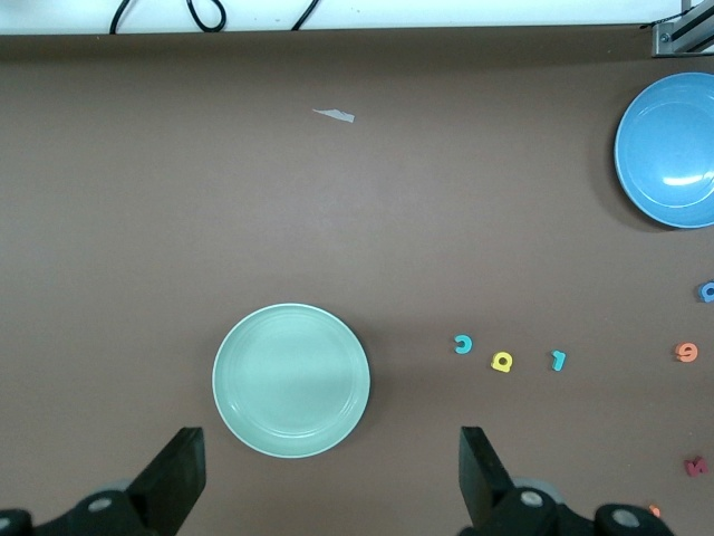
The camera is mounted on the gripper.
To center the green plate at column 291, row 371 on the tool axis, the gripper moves 3.2 in to the left and 4.0 in down.
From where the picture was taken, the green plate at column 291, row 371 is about 22.2 in away.
